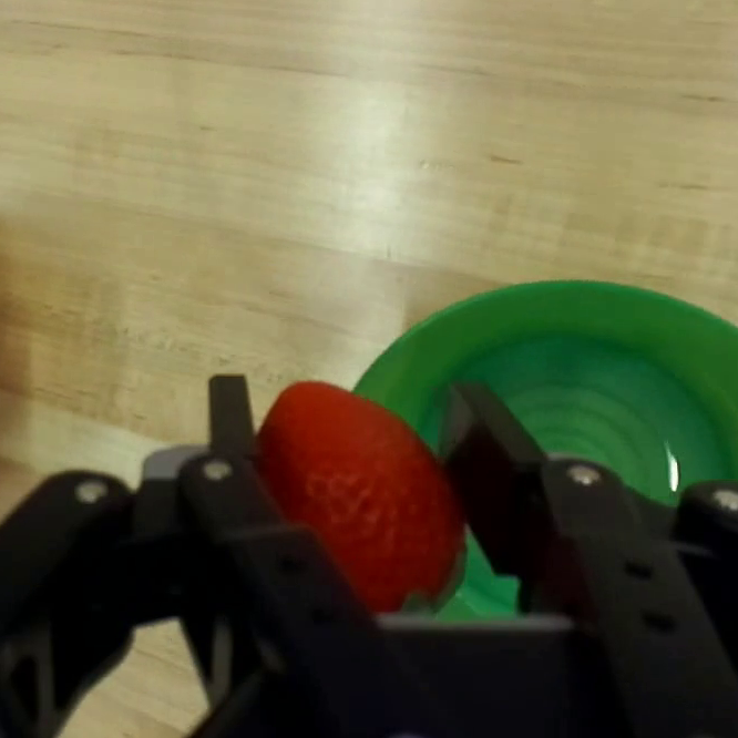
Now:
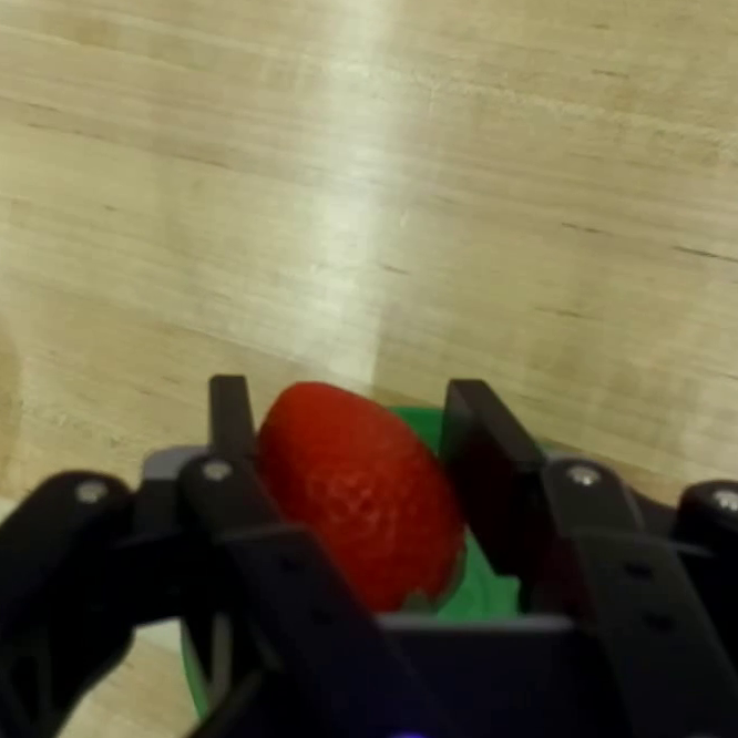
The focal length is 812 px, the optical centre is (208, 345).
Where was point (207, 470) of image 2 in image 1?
on the gripper
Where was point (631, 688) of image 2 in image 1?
on the gripper
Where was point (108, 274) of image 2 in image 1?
[206, 195]
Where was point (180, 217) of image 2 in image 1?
[277, 130]
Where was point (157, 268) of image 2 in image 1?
[257, 184]
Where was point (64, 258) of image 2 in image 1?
[161, 183]
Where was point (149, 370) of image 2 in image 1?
[254, 287]
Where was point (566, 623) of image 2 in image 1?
on the gripper
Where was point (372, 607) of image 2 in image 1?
on the gripper
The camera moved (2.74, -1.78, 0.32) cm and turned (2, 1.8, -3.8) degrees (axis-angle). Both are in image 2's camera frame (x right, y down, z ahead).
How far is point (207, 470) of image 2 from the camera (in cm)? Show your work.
Match in image 1: it moves with the camera, so can't triangulate
Depth ≈ 12.4 cm
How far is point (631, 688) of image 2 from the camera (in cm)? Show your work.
Match in image 1: it moves with the camera, so can't triangulate
Depth ≈ 7.4 cm
